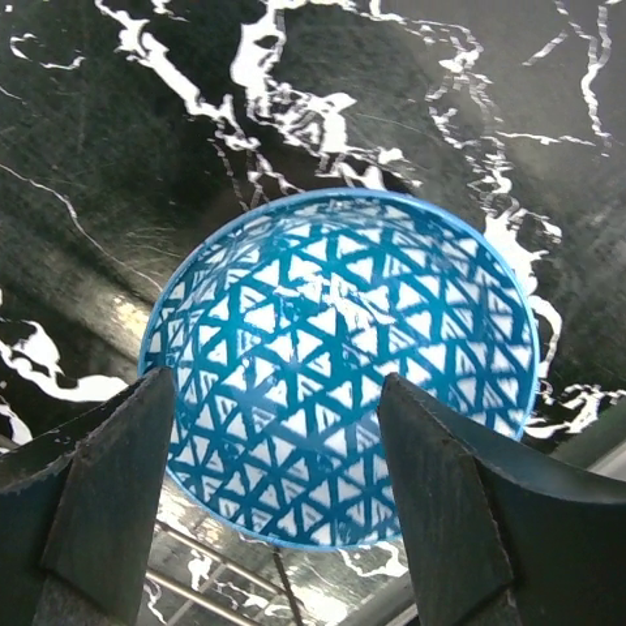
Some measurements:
What is the distance between the camera and the blue patterned bowl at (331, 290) (cm)? Format: JSON Answer: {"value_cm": 18.3}
how far is the blue patterned bowl off the gripper centerline, left or right (cm)? Format: JSON Count right as positive. Answer: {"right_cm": 2.1}
